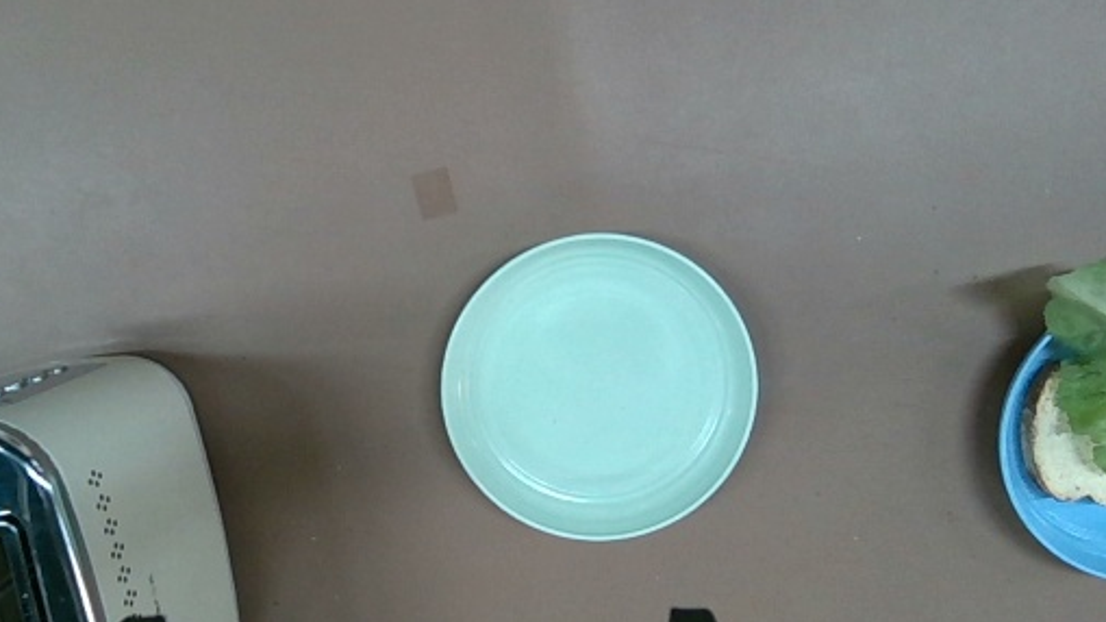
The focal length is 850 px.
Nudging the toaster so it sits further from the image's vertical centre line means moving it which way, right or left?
Left.

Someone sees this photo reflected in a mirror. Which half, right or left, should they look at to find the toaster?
Right.

